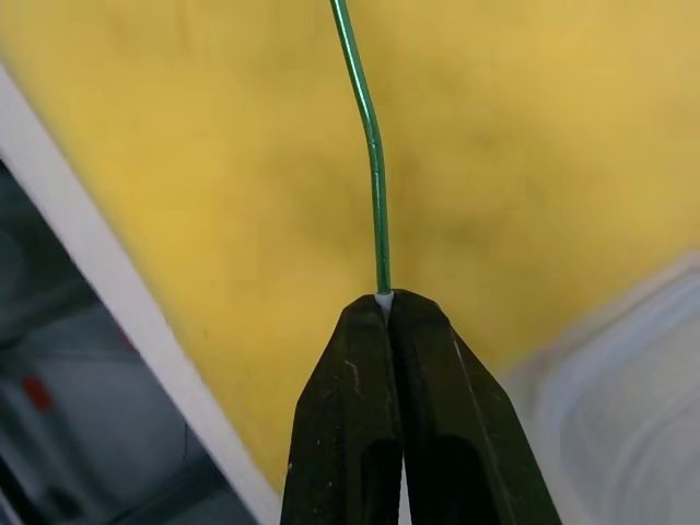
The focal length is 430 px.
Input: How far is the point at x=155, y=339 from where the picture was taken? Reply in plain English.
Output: 139 mm from the camera.
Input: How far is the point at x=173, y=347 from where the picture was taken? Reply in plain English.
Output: 136 mm from the camera.
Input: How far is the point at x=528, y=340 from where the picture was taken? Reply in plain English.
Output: 122 mm from the camera.
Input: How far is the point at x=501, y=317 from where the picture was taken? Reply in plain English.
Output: 121 mm from the camera.
